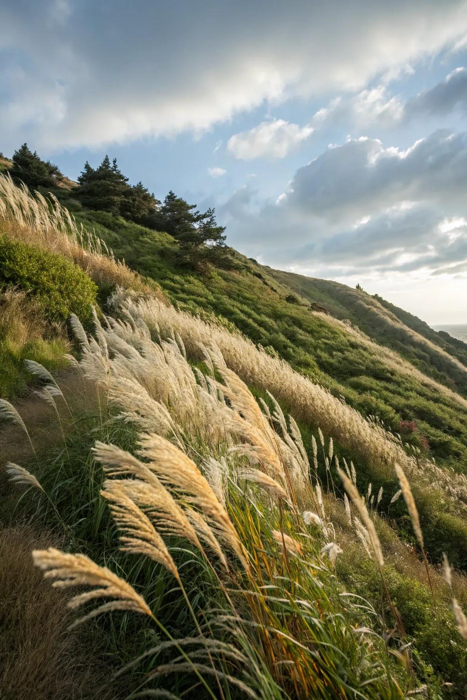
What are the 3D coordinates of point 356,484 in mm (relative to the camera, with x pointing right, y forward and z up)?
(2021, 5547, -2200)

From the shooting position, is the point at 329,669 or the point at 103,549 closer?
the point at 329,669

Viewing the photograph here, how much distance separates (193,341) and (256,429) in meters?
6.96

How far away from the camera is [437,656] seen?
205 cm

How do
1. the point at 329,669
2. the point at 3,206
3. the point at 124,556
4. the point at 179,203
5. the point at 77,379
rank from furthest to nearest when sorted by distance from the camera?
the point at 179,203, the point at 3,206, the point at 77,379, the point at 124,556, the point at 329,669

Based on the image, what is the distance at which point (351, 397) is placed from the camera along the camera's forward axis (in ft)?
37.6

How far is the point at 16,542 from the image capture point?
2.08 m

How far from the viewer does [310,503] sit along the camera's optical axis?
3.36 meters

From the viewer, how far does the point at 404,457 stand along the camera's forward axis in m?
6.37

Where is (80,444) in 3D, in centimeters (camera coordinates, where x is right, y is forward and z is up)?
(-153, 338, -94)

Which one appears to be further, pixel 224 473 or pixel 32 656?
pixel 224 473

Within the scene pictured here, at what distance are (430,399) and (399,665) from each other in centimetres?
1642

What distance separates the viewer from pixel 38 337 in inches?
253

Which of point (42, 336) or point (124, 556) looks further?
point (42, 336)

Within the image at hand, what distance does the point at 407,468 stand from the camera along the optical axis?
6055 millimetres

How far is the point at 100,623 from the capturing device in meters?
2.05

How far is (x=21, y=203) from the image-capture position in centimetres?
919

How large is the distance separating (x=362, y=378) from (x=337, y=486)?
1022cm

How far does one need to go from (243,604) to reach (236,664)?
0.24 metres

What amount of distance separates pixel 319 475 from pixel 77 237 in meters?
13.2

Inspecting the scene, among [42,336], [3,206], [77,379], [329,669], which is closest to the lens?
[329,669]

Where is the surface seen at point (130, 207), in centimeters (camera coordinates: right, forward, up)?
(-857, 2811, 1187)

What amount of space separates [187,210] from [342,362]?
69.5 ft
